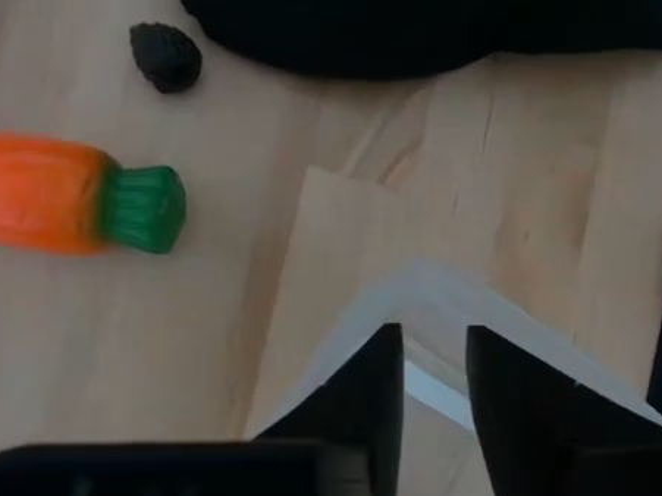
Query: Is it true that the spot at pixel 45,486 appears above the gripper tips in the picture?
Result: no
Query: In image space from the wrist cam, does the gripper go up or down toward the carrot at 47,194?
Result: up
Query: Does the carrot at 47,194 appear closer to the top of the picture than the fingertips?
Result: yes
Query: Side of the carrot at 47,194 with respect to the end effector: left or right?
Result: left
